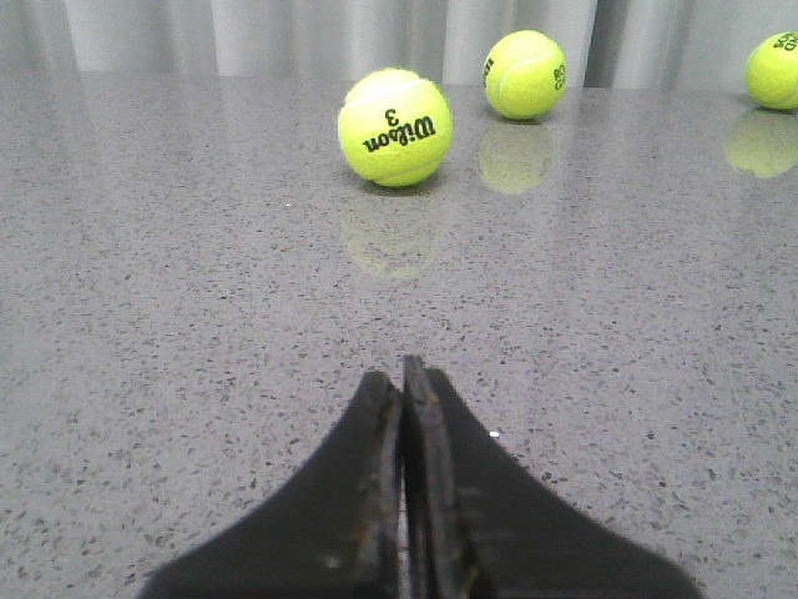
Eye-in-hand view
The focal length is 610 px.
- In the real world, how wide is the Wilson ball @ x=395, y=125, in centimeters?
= 6.8
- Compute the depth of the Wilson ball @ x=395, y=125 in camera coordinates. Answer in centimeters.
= 34.3
